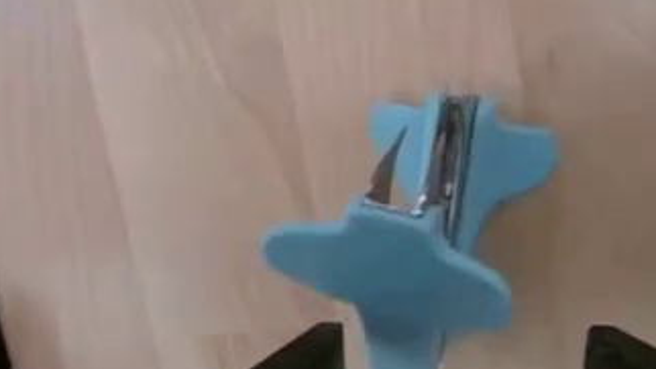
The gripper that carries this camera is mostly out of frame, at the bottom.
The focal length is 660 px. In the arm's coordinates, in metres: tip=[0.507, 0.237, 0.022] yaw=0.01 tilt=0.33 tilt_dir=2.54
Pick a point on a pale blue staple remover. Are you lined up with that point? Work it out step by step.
Pale blue staple remover: pixel (414, 255)
Going straight down, the gripper lands at: (501, 314)
Offset right in the picture ≈ -0.006 m
Offset up in the picture ≈ 0.020 m
Picture right, in the arm's axes = (cos(yaw), sin(yaw)) = (cos(0.01), sin(0.01)) = (1.000, 0.010)
Picture up, in the arm's axes = (-sin(yaw), cos(yaw)) = (-0.010, 1.000)
Move = offset right × picture right + offset up × picture up = -0.006 × (1.000, 0.010) + 0.020 × (-0.010, 1.000) = (-0.006, 0.020) m
New position = tip + move = (0.507, 0.237) + (-0.006, 0.020) = (0.501, 0.257) m
Distance to move = √((-0.006)² + 0.020²) = 0.021 m
Lined up (within 0.02 m)? 0.021 ≥ 0.02, so no
